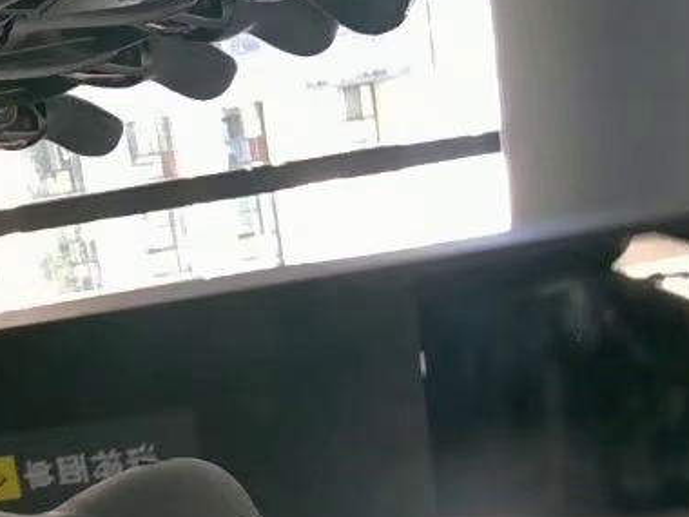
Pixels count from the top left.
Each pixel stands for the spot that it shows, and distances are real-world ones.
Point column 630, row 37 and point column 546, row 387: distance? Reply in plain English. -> Somewhere around 191.7 centimetres.
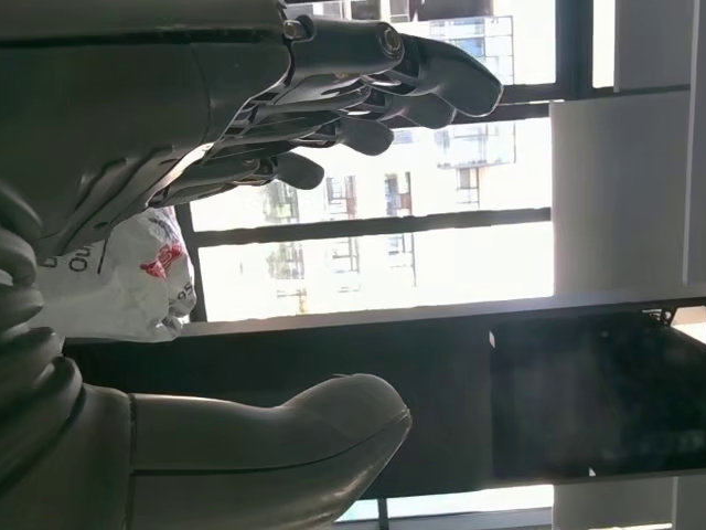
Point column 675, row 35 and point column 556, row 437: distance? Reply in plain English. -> Somewhere around 212.9 centimetres.
